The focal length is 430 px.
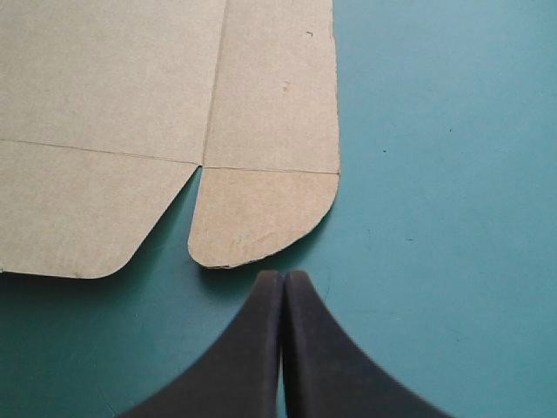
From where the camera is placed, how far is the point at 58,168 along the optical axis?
0.962ft

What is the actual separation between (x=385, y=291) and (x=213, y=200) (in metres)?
0.123

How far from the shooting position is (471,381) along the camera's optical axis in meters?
0.234

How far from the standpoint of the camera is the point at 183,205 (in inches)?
11.34

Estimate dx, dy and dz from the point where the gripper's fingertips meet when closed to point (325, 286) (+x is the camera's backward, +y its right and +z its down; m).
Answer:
(-0.138, 0.028, 0.027)

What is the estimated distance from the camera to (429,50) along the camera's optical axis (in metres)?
0.376

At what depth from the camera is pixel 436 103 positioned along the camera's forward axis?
0.343 meters

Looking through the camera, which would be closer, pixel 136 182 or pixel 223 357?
pixel 223 357

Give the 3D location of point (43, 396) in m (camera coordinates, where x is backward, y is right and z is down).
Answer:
(-0.226, -0.122, 0.109)

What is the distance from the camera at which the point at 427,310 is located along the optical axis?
0.834 feet

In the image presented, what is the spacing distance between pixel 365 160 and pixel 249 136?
8.7 centimetres

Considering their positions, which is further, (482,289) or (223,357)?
(482,289)

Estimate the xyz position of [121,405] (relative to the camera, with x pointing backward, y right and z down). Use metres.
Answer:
(-0.225, -0.081, 0.112)

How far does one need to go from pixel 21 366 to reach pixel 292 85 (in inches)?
10.29

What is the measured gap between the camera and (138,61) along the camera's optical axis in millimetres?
363

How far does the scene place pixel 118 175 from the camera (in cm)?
29.3

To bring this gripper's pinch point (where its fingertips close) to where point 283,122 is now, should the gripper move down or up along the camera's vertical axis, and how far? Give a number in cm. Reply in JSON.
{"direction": "up", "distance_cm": 8.3}

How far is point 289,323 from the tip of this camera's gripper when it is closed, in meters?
0.028

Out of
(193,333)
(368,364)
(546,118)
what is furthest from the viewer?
(546,118)

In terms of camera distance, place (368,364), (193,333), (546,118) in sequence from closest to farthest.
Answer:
1. (368,364)
2. (193,333)
3. (546,118)

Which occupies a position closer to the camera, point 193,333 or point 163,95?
point 193,333

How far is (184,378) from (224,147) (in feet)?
0.826

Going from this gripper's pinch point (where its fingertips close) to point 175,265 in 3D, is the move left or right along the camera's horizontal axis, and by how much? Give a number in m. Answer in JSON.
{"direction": "left", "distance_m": 0.065}

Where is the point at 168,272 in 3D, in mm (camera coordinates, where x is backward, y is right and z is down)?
(-264, -67, 51)

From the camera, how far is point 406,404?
63 millimetres

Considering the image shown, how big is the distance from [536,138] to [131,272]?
11.94 inches

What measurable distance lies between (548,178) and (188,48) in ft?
0.983
